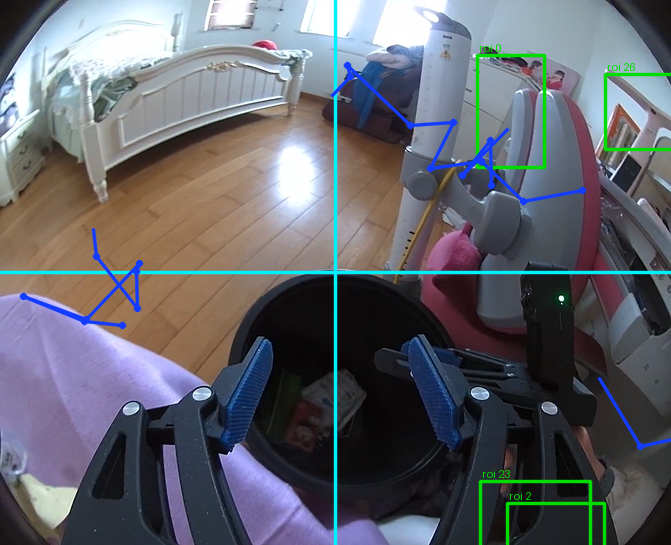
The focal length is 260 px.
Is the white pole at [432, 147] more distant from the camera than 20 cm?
Yes.

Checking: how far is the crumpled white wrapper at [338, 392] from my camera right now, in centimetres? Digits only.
45.5

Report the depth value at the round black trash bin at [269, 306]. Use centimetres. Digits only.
28.6

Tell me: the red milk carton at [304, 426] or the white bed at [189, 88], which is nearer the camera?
red milk carton

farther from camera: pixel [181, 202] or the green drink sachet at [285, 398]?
pixel [181, 202]

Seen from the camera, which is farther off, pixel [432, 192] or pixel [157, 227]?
pixel [157, 227]

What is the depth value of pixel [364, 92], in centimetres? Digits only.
183.2

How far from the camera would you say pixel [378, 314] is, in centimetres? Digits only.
38.3

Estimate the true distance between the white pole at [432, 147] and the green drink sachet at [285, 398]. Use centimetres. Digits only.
49.5

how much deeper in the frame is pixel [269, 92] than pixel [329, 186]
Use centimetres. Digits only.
34.1

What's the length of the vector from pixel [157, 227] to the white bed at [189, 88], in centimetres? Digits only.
93.1

